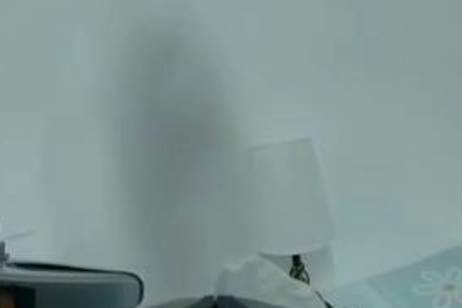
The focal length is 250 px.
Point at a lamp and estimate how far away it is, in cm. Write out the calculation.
Position in the image: (287, 189)
Opposite edges: (253, 220), (329, 206)
Apparent size = √((329 - 253)² + (220 - 206)²) = 77 px
Actual size ≈ 12.4 cm
Depth = focal length × actual size / apparent size = 250 × 12.4 / 77 = 40.3 cm
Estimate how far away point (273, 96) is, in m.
0.53
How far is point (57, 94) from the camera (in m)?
0.56
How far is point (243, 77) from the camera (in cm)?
52.9
